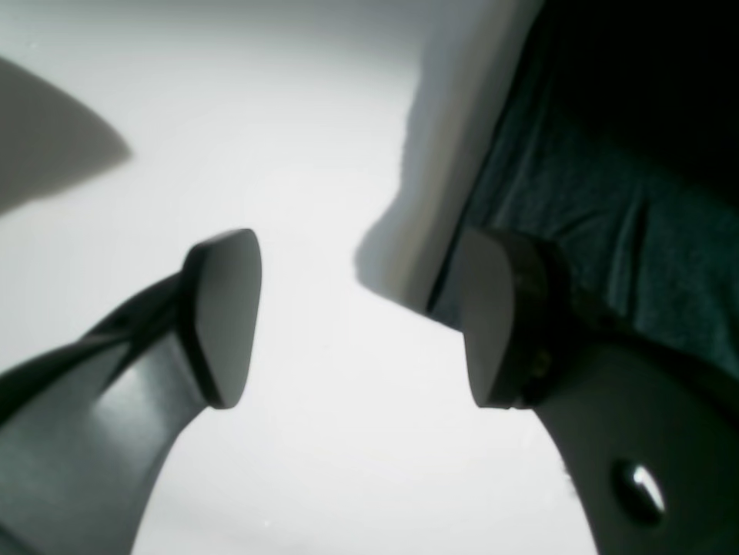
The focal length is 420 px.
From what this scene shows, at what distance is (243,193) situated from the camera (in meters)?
0.149

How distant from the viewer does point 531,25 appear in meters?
0.179

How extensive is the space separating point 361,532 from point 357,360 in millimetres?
56

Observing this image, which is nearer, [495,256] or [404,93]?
[495,256]

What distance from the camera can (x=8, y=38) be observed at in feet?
0.472

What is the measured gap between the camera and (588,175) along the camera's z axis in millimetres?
173

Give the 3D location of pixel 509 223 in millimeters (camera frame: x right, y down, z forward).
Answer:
(55, -21, 163)

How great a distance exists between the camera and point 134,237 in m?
0.140

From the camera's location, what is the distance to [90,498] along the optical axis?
0.204ft

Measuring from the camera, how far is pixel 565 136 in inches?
6.80

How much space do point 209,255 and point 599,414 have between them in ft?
0.259

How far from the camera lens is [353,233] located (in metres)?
0.153

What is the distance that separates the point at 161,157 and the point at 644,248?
192mm

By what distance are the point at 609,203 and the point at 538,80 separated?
0.193ft

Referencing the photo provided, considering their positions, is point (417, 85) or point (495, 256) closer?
point (495, 256)

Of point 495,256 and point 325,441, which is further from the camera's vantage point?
point 325,441

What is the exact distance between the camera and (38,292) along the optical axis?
5.24 inches

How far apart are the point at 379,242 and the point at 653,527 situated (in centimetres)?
11.3

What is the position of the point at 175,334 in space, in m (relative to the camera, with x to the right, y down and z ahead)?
(-0.036, 0.011, 0.078)

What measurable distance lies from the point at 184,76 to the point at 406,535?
0.179m

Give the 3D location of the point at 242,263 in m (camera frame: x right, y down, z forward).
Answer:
(-0.031, -0.003, 0.102)
